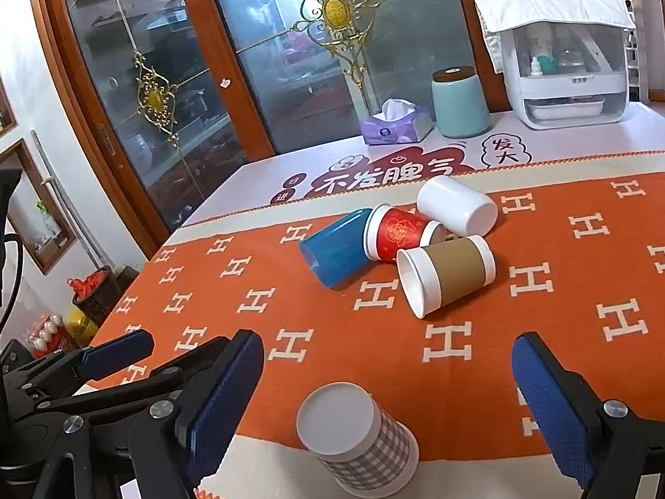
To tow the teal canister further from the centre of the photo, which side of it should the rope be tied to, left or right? right
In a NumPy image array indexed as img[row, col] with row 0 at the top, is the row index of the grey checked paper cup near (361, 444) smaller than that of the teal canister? no
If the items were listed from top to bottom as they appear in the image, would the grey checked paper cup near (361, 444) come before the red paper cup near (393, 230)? no
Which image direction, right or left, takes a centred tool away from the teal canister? left
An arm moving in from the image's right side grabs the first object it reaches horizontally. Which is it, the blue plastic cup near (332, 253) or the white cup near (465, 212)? the white cup
